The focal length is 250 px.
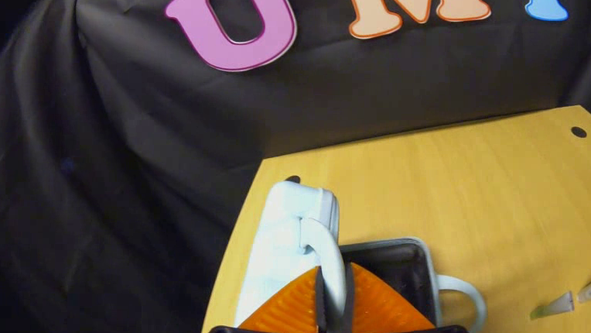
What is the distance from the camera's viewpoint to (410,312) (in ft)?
0.270

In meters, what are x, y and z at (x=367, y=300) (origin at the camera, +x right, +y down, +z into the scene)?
(0.031, 0.072, 0.097)

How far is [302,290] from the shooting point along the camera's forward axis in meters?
0.110

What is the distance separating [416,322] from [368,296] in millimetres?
30

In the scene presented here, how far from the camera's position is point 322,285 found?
115 mm

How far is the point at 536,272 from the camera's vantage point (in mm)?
195

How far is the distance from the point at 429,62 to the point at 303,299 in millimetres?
444

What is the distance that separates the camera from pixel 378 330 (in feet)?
0.243

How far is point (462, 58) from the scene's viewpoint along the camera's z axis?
0.330 meters

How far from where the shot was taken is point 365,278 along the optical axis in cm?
11.7

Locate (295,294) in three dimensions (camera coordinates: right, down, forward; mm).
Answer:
(-3, 70, 106)

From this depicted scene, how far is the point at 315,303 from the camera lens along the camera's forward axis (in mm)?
99

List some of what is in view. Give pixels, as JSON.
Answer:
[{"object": "bench", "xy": [502, 194]}, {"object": "suitcase", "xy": [289, 233]}]
